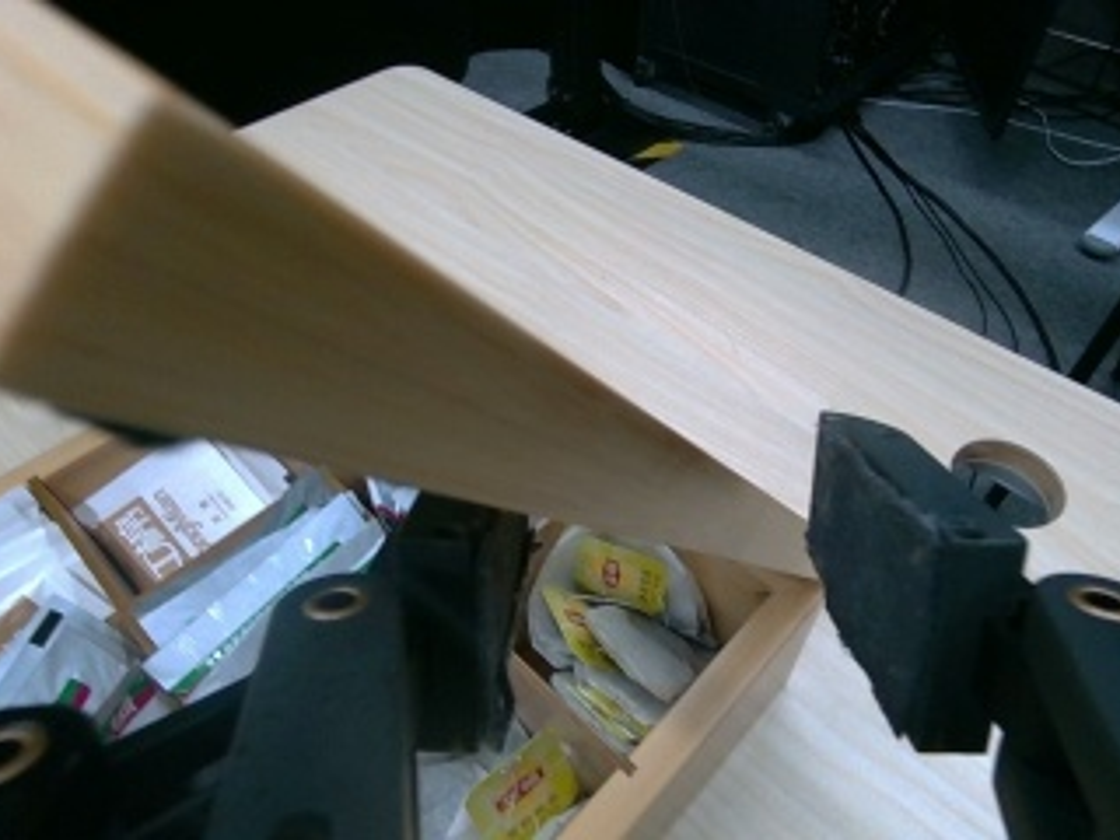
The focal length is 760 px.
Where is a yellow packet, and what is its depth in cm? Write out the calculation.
Location: (617, 572)
Endpoints: (578, 561), (668, 591)
Size in the image = sqrt((668 - 578)**2 + (591 - 561)**2) = 95 px
Actual size ~ 3.2 cm
Distance = focal length * actual size / size in the image = 760 * 3.2 / 95 = 25.6 cm
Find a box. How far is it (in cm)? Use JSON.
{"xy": [761, 603], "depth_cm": 22.4}
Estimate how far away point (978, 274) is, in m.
1.431
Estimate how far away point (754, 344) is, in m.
0.404
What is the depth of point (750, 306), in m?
0.425
